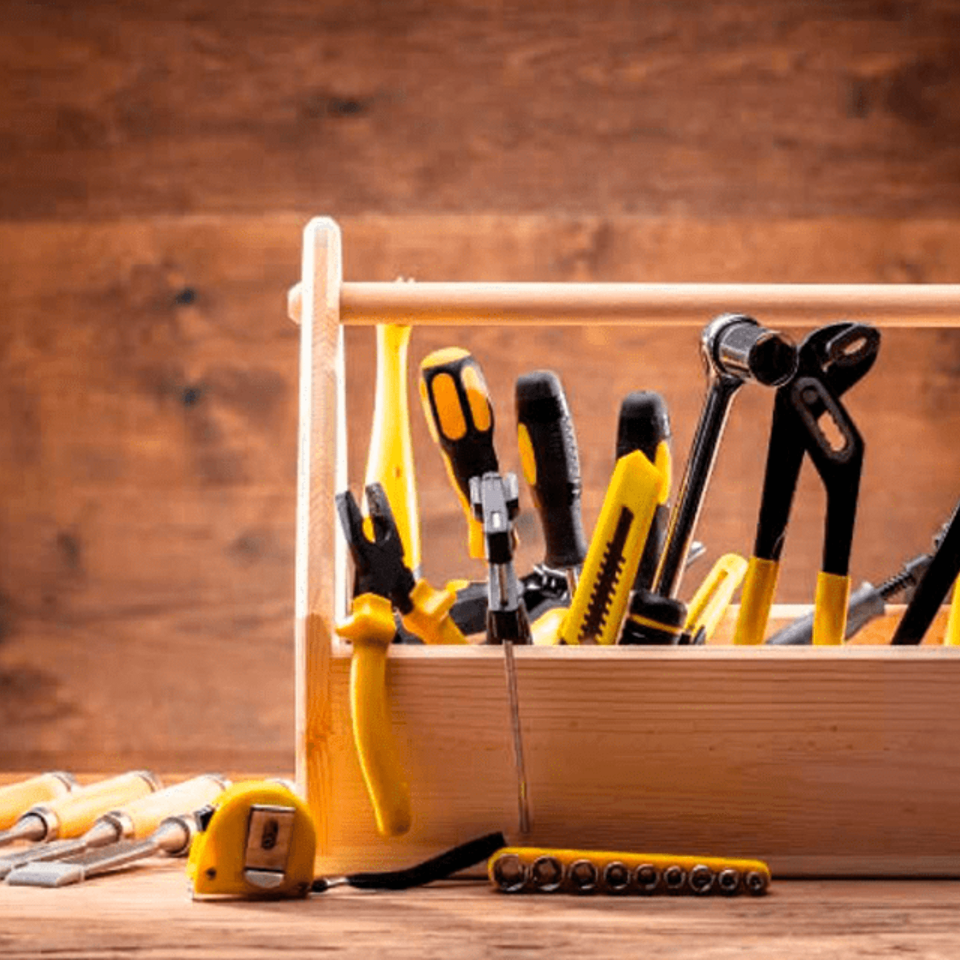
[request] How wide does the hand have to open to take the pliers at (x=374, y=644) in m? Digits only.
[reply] 0.06
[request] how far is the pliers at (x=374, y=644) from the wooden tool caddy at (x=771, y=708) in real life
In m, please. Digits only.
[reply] 0.20
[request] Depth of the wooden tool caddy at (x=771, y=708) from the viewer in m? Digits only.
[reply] 1.31
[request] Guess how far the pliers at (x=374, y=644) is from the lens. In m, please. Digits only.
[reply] 1.30
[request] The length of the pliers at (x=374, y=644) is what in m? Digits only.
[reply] 0.17
